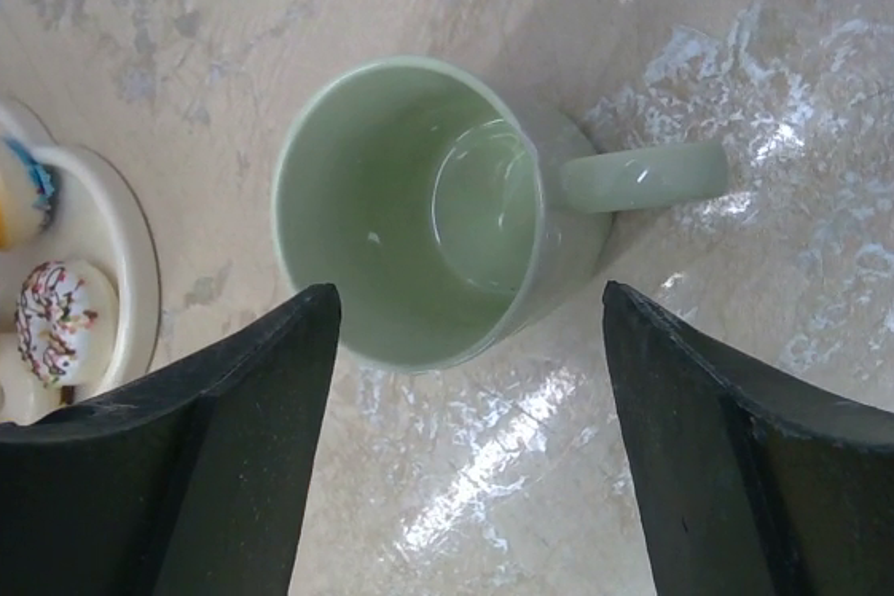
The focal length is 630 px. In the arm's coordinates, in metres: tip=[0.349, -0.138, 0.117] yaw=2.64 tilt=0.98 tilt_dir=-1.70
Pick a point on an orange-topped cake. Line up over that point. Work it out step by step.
Orange-topped cake: pixel (2, 188)
Spot straight below the gripper: (556, 281)
Offset right in the image ≈ -0.315 m
Offset up in the image ≈ 0.040 m
Image right, in the arm's axes = (cos(yaw), sin(yaw)) = (cos(2.64), sin(2.64)) = (-0.877, 0.481)
Image up, in the arm's axes = (-sin(yaw), cos(yaw)) = (-0.481, -0.877)
Move = offset right · image right + offset up · image up = -0.315 · (-0.877, 0.481) + 0.040 · (-0.481, -0.877) = (0.257, -0.187) m
Goal = tip + move = (0.349, -0.138) + (0.257, -0.187) = (0.606, -0.325) m
Distance to move = √(0.257² + (-0.187)²) = 0.318 m
Lined up already (within 0.02 m)? 0.318 ≥ 0.02, so no
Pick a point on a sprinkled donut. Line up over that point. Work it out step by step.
Sprinkled donut: pixel (66, 316)
Spot straight below the gripper: (556, 281)
Offset right in the image ≈ -0.269 m
Offset up in the image ≈ -0.028 m
Image right, in the arm's axes = (cos(yaw), sin(yaw)) = (cos(2.64), sin(2.64)) = (-0.877, 0.481)
Image up, in the arm's axes = (-sin(yaw), cos(yaw)) = (-0.481, -0.877)
Move = offset right · image right + offset up · image up = -0.269 · (-0.877, 0.481) + (-0.028) · (-0.481, -0.877) = (0.249, -0.105) m
Goal = tip + move = (0.349, -0.138) + (0.249, -0.105) = (0.598, -0.243) m
Distance to move = √(0.249² + (-0.105)²) = 0.270 m
Lined up already (within 0.02 m)? 0.270 ≥ 0.02, so no
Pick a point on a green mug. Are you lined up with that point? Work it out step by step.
Green mug: pixel (454, 204)
Spot straight below the gripper: (556, 281)
Offset right in the image ≈ -0.058 m
Offset up in the image ≈ 0.027 m
Image right, in the arm's axes = (cos(yaw), sin(yaw)) = (cos(2.64), sin(2.64)) = (-0.877, 0.481)
Image up, in the arm's axes = (-sin(yaw), cos(yaw)) = (-0.481, -0.877)
Move = offset right · image right + offset up · image up = -0.058 · (-0.877, 0.481) + 0.027 · (-0.481, -0.877) = (0.038, -0.052) m
Goal = tip + move = (0.349, -0.138) + (0.038, -0.052) = (0.387, -0.190) m
Distance to move = √(0.038² + (-0.052)²) = 0.064 m
Lined up (within 0.02 m)? 0.064 ≥ 0.02, so no
